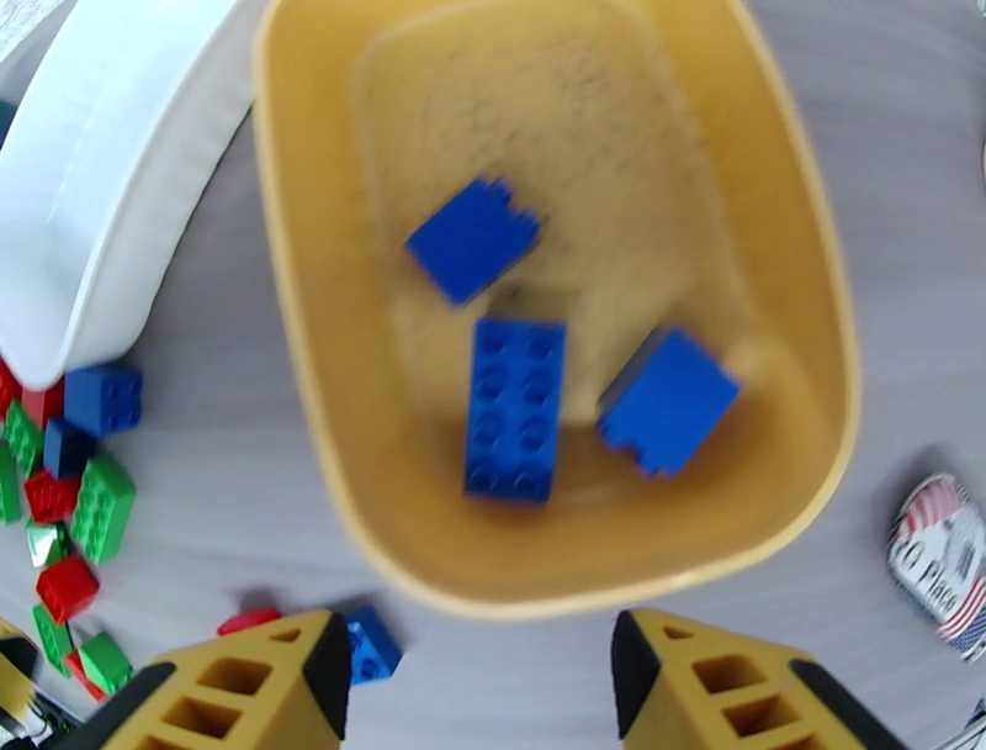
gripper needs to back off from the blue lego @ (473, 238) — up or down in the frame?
down

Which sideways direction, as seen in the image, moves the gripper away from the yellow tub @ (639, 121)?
left

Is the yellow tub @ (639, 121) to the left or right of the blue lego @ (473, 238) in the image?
right

